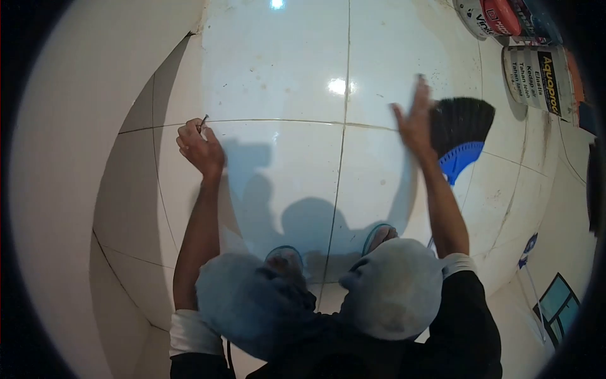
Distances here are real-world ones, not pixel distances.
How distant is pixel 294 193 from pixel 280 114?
0.190 meters

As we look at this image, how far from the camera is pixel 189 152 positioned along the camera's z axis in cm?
37.4

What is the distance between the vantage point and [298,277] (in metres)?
0.531

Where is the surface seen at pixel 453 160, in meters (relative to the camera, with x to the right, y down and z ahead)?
(0.433, -0.081, 0.449)

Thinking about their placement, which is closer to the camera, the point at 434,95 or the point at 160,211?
the point at 434,95

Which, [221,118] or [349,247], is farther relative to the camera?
[349,247]

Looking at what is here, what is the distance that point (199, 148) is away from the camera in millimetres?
364

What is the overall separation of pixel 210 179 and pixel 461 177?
0.715 metres

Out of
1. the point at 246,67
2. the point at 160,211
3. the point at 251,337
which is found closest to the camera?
the point at 251,337

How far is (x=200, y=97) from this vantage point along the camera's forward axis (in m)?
0.375

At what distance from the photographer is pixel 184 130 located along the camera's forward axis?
0.362m

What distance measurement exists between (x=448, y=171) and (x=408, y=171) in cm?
14.6

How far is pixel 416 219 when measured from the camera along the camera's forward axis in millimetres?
525

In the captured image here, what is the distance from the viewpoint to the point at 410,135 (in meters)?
0.408

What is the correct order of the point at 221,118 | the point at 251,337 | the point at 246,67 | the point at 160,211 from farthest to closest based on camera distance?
the point at 160,211
the point at 221,118
the point at 246,67
the point at 251,337

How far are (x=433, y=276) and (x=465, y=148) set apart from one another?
0.511 metres

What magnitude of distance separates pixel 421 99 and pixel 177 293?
64.7cm

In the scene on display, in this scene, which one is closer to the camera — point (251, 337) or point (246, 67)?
point (251, 337)

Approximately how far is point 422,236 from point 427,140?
313 millimetres

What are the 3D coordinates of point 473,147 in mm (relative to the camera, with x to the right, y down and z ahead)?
(532, -129, 439)

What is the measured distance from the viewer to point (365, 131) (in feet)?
1.411

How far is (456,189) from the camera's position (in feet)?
1.629

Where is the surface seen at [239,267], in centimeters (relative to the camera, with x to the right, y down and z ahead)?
(-7.4, 8.7, 19.2)
